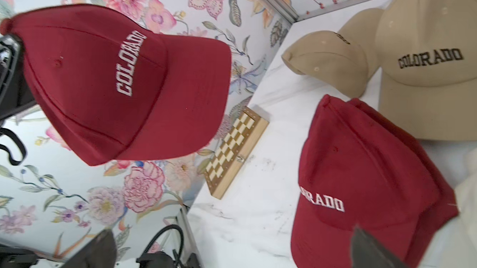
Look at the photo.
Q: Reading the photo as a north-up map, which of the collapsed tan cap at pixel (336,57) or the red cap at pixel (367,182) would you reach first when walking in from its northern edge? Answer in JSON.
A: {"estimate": "the collapsed tan cap"}
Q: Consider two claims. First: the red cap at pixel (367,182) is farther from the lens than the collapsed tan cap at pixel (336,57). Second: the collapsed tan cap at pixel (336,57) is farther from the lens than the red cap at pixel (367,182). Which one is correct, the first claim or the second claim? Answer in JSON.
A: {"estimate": "the second claim"}
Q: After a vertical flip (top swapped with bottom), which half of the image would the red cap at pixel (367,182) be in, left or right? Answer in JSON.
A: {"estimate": "right"}
